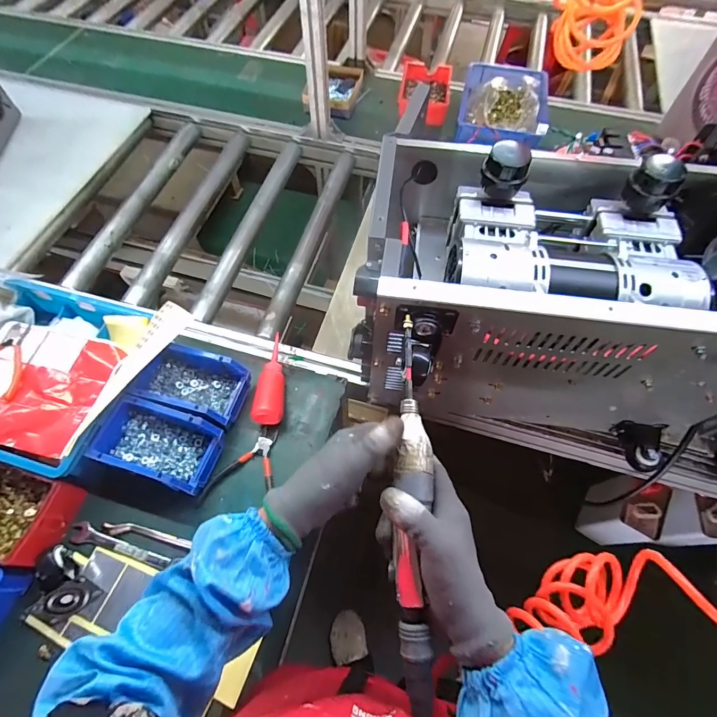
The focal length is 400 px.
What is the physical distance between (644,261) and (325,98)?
0.85 metres

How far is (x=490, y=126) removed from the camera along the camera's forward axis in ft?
3.38

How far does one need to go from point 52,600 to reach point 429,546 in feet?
1.71

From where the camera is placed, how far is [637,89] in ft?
4.20

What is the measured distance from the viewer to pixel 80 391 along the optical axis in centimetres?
62.0

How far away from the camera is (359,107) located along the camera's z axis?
1.18m

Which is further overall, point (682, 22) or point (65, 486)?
point (682, 22)

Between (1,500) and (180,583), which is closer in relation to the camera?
(180,583)

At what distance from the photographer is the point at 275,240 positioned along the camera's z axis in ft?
6.17

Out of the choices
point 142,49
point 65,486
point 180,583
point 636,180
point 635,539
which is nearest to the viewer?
point 180,583

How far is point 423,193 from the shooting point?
69.7 centimetres

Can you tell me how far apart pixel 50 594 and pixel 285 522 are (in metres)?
0.40

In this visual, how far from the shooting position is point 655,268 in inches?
19.02

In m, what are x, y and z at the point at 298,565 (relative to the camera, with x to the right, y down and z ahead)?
(-0.143, 0.490, 0.946)

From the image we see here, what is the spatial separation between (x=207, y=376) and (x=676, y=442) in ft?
2.60

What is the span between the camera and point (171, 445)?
24.70 inches

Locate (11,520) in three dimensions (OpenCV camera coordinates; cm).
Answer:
(-49.4, 23.0, 56.9)

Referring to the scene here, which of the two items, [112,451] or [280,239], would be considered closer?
[112,451]

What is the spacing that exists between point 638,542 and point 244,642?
115.0cm

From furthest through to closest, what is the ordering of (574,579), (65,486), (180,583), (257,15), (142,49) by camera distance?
(257,15) → (142,49) → (65,486) → (574,579) → (180,583)

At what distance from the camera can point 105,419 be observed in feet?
1.94

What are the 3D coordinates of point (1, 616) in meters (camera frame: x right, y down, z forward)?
(-0.468, 0.338, 0.523)

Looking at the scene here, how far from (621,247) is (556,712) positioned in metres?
0.49
